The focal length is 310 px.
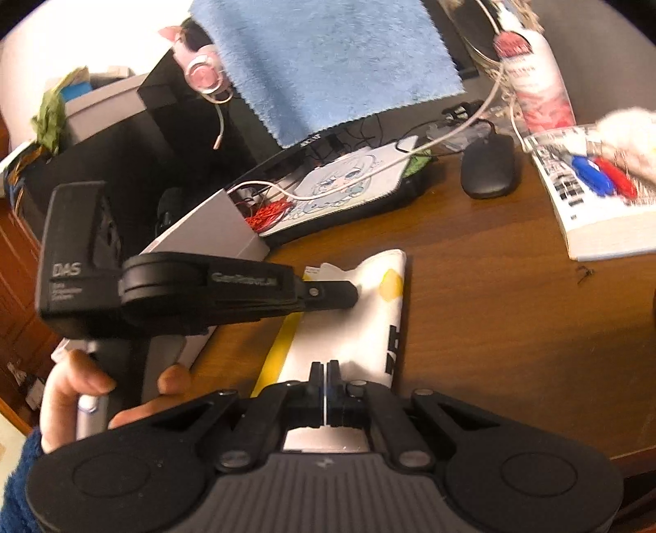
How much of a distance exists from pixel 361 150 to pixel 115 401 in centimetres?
47.5

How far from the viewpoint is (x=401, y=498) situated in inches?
1.70

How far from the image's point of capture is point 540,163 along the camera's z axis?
7.35 inches

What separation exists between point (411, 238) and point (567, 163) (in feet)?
0.50

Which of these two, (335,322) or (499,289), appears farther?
(335,322)

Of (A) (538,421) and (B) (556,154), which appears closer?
(A) (538,421)

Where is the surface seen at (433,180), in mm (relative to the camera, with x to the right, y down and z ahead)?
(126, -137, 324)

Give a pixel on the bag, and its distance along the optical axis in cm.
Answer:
(361,328), 18.5 cm

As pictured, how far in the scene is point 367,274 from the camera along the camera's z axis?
21.8 cm

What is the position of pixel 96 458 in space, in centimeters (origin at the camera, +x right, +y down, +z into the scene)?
(-4.9, 3.4, 4.4)

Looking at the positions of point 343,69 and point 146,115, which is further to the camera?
point 146,115

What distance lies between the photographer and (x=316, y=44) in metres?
0.34

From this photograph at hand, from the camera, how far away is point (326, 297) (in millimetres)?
189

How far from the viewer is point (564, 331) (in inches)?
4.49

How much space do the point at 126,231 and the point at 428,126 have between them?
0.60 meters

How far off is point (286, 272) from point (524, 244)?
0.16m

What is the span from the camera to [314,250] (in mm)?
345

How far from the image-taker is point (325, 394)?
0.10 m
